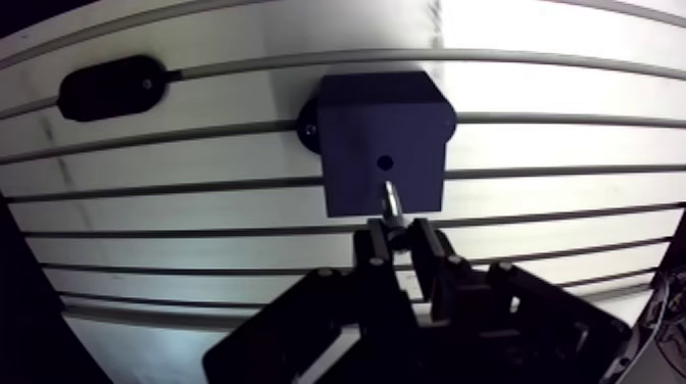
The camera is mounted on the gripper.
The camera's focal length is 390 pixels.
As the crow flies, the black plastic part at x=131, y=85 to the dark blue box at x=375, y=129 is 18.8 cm.
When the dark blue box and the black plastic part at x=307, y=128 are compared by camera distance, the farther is the black plastic part.
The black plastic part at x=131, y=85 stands 1.6 cm high.
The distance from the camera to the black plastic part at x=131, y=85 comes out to 26.4 cm.
